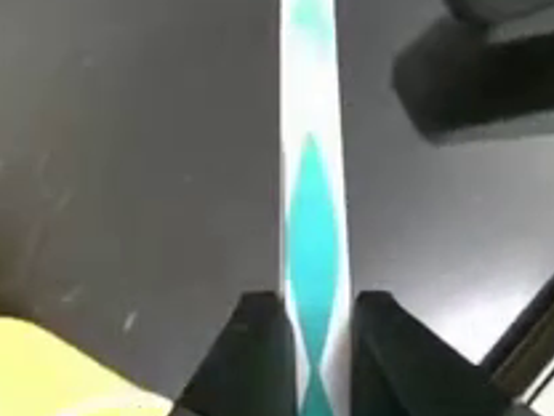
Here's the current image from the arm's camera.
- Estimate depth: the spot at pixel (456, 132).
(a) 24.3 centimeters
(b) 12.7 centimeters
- (b)
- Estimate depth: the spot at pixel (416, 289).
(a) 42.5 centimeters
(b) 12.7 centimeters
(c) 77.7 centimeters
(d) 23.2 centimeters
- (a)
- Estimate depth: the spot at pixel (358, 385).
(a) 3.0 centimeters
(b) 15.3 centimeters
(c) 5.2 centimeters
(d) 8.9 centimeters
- (d)
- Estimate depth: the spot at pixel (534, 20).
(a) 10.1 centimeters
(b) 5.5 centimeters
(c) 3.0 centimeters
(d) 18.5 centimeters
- (a)
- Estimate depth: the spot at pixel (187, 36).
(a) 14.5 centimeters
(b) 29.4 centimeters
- (b)
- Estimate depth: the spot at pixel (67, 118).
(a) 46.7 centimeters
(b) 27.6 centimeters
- (b)
